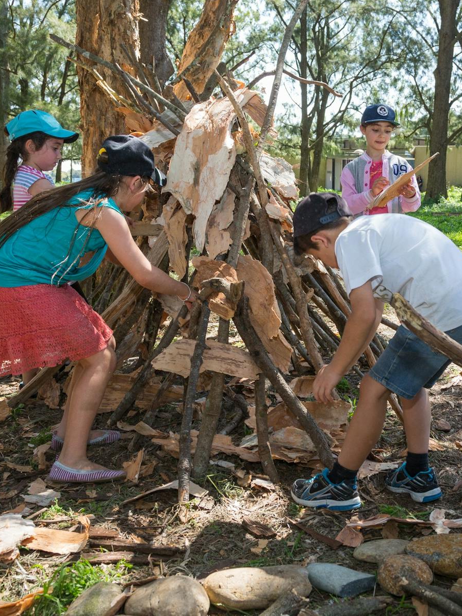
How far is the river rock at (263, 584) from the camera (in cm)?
198.7
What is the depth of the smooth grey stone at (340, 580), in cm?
205.1
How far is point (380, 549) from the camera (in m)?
2.232
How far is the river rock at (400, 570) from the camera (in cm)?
202.3
